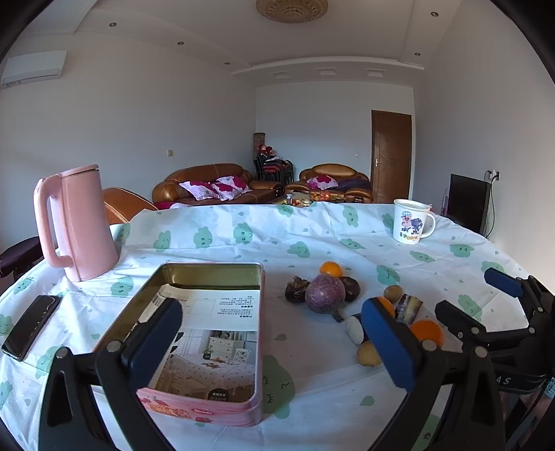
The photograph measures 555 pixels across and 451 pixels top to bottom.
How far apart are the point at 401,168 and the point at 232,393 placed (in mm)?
4682

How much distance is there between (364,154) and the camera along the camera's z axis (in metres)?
4.007

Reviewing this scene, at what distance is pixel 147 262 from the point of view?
344 mm

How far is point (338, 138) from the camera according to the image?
411.4cm

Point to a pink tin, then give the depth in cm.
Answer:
(203,336), 20.8 cm

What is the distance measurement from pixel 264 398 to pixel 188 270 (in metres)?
0.208

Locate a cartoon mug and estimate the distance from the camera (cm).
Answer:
(411, 221), 44.3 cm

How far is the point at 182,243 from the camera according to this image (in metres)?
0.447

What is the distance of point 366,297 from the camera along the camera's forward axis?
280 mm

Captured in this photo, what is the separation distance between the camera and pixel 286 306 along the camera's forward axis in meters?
0.266

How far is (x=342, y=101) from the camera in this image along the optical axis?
151.98 inches

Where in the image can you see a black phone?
[32, 327]

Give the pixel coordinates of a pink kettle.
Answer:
(74,223)

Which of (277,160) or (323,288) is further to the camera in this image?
(277,160)

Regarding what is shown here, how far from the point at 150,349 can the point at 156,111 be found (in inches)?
124.25

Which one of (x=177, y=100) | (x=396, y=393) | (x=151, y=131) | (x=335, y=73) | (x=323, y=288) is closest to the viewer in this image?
(x=396, y=393)

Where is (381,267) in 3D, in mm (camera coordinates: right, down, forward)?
(178, 70, 335)

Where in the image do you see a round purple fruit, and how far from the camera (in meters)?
[325,293], 0.232 meters

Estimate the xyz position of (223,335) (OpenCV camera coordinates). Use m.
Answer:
(-0.059, 0.121, 0.212)

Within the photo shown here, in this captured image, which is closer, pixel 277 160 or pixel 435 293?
pixel 435 293

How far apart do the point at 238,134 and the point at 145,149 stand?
87.00 inches

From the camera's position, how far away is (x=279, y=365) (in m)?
0.177
